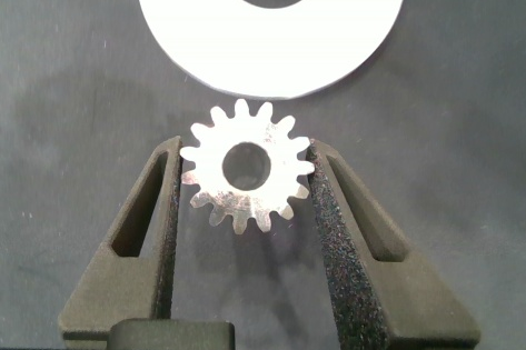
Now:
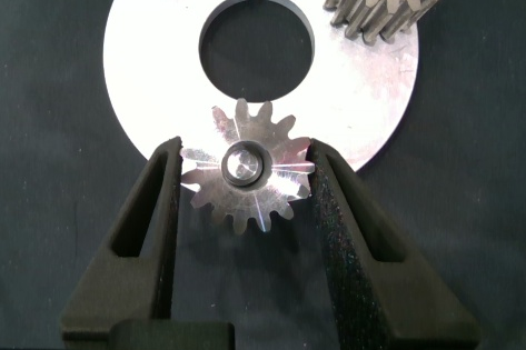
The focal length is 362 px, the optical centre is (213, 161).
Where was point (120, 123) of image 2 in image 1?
[148, 25]
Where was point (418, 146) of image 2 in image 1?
[399, 64]
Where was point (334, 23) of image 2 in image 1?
out of view
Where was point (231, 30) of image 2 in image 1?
out of view
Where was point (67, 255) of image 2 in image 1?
[83, 133]
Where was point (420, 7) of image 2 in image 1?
out of view
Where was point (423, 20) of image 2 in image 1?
out of view
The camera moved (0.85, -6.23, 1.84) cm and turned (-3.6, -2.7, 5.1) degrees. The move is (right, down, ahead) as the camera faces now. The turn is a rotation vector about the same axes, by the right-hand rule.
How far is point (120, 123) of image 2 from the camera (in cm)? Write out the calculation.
In image 1: (148, 25)
Lens distortion: small
With the camera's turn undone = (148, 25) rotated by (3.6, 2.7, -5.1) degrees = (151, 5)
Disparity in y = 5 − 123 = -118 px
Pixels from centre = 5 − 161 = -156 px
Depth = (focal length × move down − pixels from centre × move ahead) / disparity = (362 × (-6.23) − (-156) × 1.84) / (-118) = (-2255.26 − (-287.04)) / (-118) = -1968.22 / (-118) = 16.7 cm
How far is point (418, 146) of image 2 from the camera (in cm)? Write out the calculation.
In image 1: (399, 64)
Lens distortion: small
With the camera's turn undone = (399, 64) rotated by (3.6, 2.7, -5.1) degrees = (414, 18)
Disparity in y = 18 − 146 = -128 px
Pixels from centre = 18 − 161 = -143 px
Depth = (focal length × move down − pixels from centre × move ahead) / disparity = (362 × (-6.23) − (-143) × 1.84) / (-128) = (-2255.26 − (-263.12)) / (-128) = -1992.14 / (-128) = 15.6 cm
